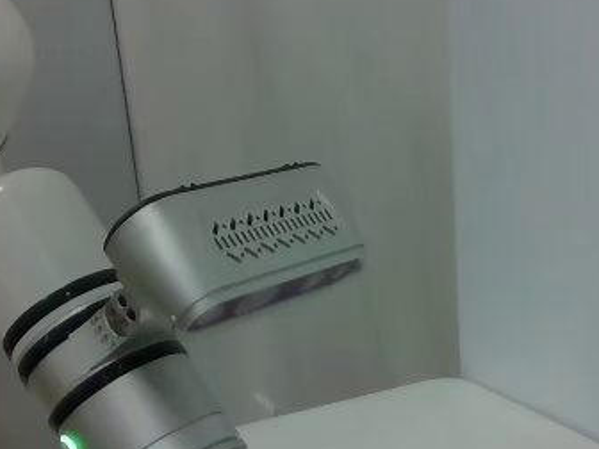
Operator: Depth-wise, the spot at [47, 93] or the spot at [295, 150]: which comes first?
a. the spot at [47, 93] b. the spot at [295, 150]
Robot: b. the spot at [295, 150]
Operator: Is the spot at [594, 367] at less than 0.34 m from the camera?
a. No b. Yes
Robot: a. No
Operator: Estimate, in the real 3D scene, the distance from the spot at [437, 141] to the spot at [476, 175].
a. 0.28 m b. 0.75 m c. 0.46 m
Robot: a. 0.28 m
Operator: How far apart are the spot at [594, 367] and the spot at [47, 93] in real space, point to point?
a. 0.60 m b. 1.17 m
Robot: b. 1.17 m
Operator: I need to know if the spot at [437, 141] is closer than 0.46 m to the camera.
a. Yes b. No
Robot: b. No
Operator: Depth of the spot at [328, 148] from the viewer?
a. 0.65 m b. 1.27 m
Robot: b. 1.27 m
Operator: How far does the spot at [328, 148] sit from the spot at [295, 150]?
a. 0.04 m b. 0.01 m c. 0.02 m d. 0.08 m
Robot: d. 0.08 m
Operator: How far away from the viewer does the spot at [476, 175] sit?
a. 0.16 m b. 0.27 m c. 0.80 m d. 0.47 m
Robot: c. 0.80 m
